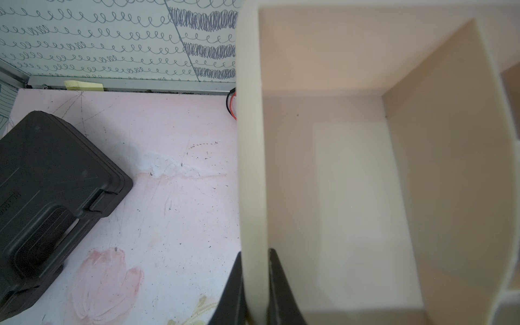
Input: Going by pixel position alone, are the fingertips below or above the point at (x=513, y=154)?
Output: below
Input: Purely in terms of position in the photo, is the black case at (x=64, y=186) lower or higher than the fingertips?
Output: higher
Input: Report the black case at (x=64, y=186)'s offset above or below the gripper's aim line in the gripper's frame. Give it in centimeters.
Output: 6.7 cm down
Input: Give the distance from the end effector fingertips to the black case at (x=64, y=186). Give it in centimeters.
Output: 32.9 cm
